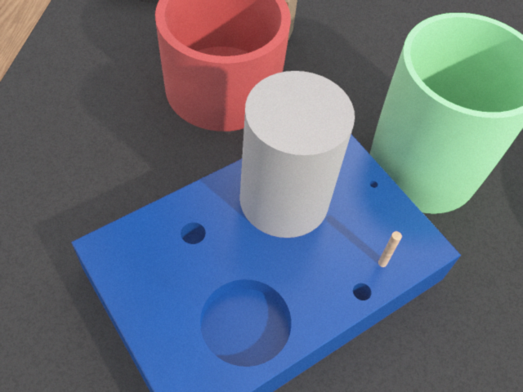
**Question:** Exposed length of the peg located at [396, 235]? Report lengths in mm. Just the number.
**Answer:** 26

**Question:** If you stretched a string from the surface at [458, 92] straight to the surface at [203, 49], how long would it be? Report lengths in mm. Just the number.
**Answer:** 158

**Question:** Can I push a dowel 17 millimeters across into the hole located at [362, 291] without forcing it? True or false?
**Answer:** False

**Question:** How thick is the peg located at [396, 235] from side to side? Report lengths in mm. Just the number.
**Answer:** 4

